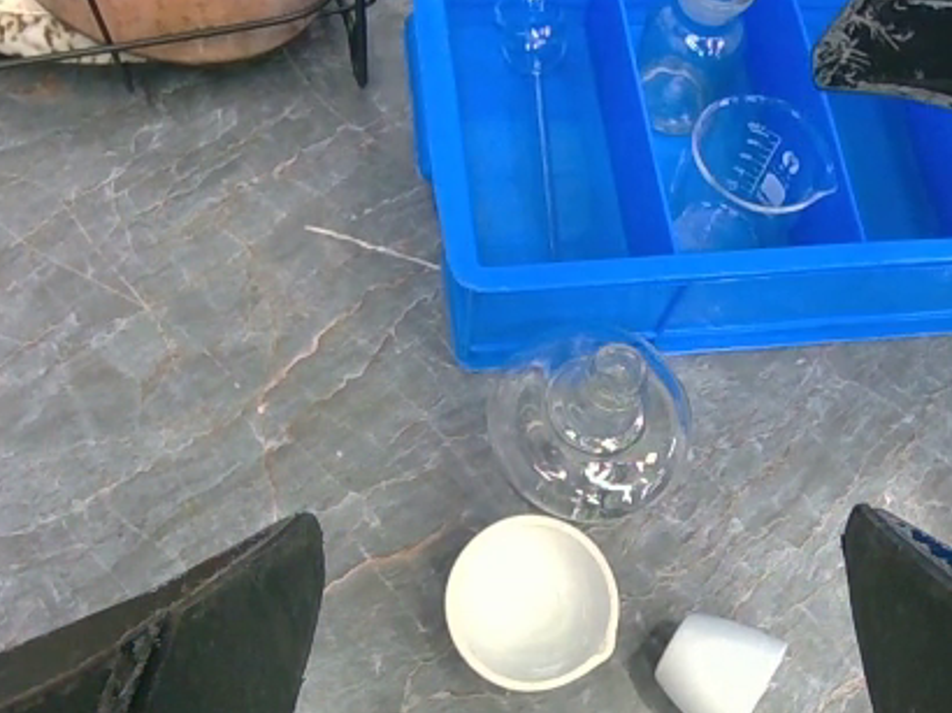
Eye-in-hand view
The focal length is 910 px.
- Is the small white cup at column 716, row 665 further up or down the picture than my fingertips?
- down
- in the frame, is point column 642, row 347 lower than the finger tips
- no
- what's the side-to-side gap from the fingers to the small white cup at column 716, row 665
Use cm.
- right by 4.7cm
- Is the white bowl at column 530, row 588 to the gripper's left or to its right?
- left
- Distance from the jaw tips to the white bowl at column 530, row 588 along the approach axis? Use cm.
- roughly 9.2cm
